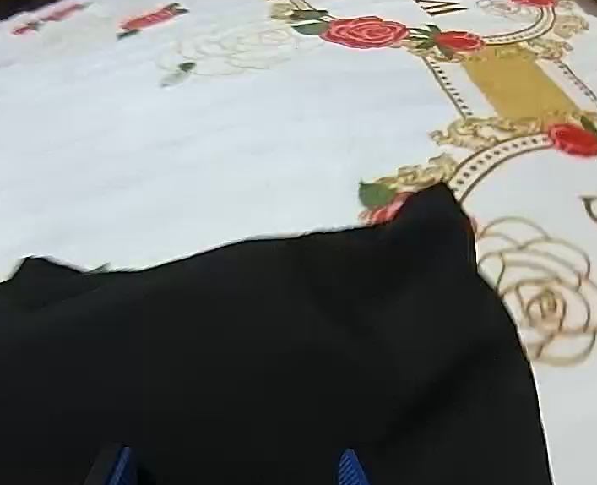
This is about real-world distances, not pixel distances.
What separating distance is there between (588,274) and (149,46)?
1.812 ft

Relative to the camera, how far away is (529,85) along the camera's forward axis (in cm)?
41.9

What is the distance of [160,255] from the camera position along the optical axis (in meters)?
0.32

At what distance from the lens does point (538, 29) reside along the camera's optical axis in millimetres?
505

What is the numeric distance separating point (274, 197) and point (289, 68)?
0.628ft

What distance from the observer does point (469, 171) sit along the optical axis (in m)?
0.34

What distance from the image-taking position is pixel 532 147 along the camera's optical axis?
0.36 metres

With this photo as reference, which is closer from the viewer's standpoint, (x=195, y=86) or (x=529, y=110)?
(x=529, y=110)

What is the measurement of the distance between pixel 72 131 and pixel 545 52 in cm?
47.9

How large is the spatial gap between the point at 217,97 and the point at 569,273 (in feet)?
1.08

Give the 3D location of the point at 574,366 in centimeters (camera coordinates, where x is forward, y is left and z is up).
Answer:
(22.4, -13.7, -5.4)

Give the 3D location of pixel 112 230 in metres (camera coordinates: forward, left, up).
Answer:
(0.349, 0.129, 0.011)

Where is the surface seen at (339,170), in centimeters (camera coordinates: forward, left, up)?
(35.7, -2.8, 5.0)

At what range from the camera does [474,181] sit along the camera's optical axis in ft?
1.09

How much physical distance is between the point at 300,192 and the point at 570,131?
22.4 centimetres

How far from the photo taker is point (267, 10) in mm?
628

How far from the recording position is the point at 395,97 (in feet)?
1.37

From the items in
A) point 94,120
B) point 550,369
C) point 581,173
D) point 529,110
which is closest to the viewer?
point 550,369

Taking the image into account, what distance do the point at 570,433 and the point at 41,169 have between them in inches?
17.68

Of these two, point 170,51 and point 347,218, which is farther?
point 170,51

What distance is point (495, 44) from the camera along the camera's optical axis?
1.578 feet

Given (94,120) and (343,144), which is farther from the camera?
(94,120)

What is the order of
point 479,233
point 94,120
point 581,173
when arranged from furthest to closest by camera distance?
point 94,120 → point 581,173 → point 479,233
